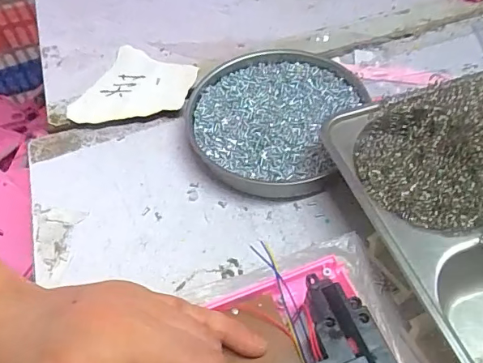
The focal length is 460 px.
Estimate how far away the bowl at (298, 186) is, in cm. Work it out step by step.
Edges: (187, 100), (371, 100)
Physical size ≈ 14.3 cm
Size in pixels = 371 - 187 = 184 px
Distance from the camera = focal length · physical size / size in pixels = 460 · 14.3 / 184 = 35.8 cm
